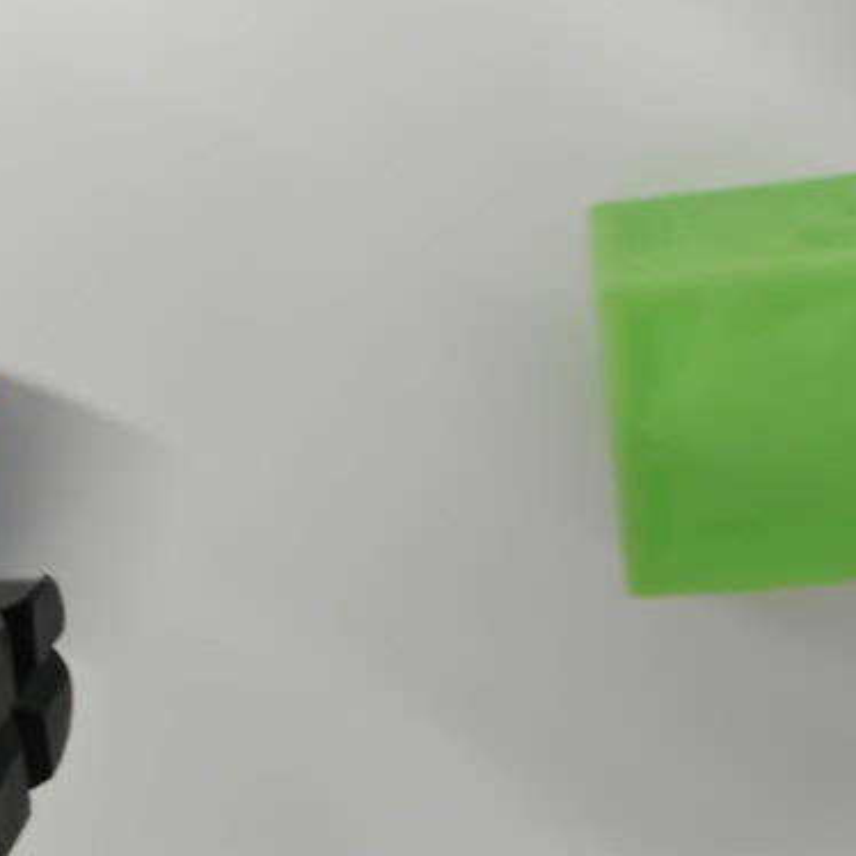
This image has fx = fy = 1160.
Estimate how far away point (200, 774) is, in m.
0.259
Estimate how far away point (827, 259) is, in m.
0.174
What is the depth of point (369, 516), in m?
0.241
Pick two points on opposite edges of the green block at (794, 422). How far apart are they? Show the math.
True size ≈ 7.1 cm
Opposite edges: (772, 188), (810, 584)
Size in the image = √((810 - 772)² + (584 - 188)²) = 398 px
